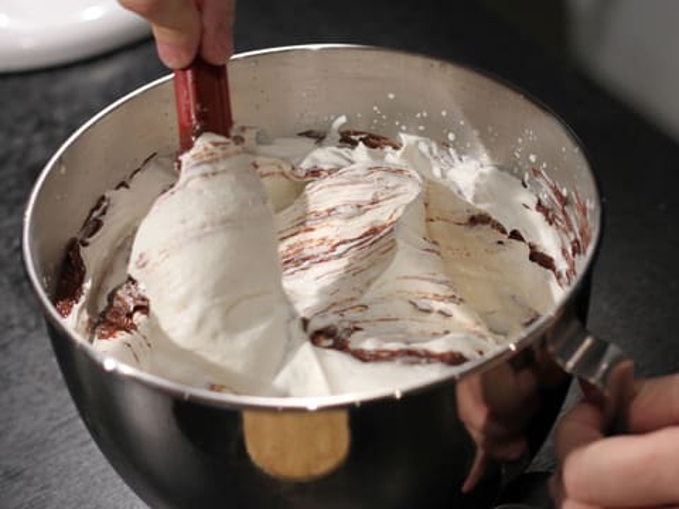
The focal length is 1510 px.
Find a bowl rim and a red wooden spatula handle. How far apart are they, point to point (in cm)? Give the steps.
Bowl rim: at (306, 400), depth ≈ 52.5 cm
Red wooden spatula handle: at (201, 101), depth ≈ 66.4 cm
Difference across the image ≈ 12.8 cm
Depth difference = 66.4 − 52.5 = 13.9 cm
Distance = √(difference across the image² + depth difference²) = √(12.8² + 13.9²) = 18.9 cm
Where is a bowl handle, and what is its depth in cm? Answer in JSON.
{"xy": [594, 368], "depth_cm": 55.8}
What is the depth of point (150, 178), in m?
0.753
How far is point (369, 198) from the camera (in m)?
0.715
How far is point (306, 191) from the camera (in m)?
0.742
